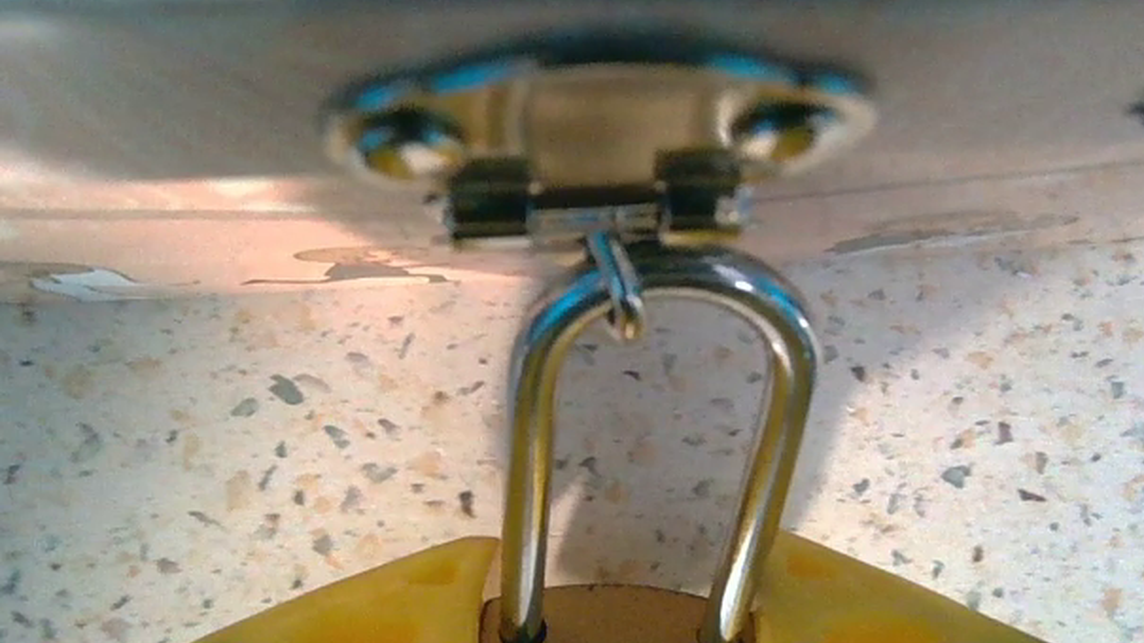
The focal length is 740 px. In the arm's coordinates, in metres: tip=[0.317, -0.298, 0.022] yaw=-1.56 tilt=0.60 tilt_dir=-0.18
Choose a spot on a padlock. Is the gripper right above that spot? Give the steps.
Padlock: at (624, 634)
Where the gripper would land: (615, 577)
Offset right in the picture ≈ -0.001 m
Offset up in the picture ≈ -0.002 m
Picture right, in the arm's axes = (cos(yaw), sin(yaw)) = (cos(-1.56), sin(-1.56)) = (0.011, -1.000)
Picture up, in the arm's axes = (-sin(yaw), cos(yaw)) = (1.000, 0.011)
Move = offset right · picture right + offset up · picture up = -0.001 · (0.011, -1.000) + (-0.002) · (1.000, 0.011) = (-0.002, 0.001) m
Goal = tip + move = (0.317, -0.298) + (-0.002, 0.001) = (0.315, -0.297) m
Distance to move = √((-0.002)² + 0.001²) = 0.002 m
Lined up (within 0.02 m)? 0.002 < 0.02, so yes
